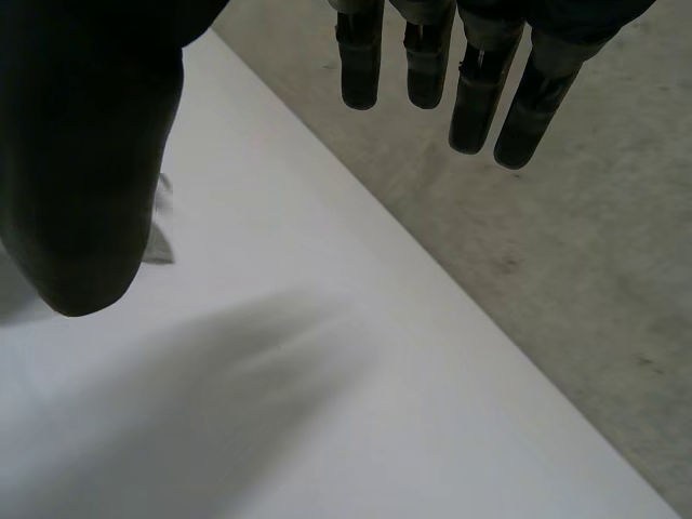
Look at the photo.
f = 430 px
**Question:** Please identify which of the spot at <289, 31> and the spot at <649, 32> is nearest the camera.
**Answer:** spot at <649, 32>

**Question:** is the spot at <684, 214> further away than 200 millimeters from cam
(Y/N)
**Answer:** Y.

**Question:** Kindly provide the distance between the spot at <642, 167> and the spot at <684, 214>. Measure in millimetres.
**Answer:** 72

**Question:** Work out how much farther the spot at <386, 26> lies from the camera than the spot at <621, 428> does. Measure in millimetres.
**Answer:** 88

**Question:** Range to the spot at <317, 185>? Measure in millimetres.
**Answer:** 578

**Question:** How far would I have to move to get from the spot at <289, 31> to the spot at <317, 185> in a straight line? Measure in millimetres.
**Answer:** 334

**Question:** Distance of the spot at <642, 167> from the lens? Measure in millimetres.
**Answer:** 509

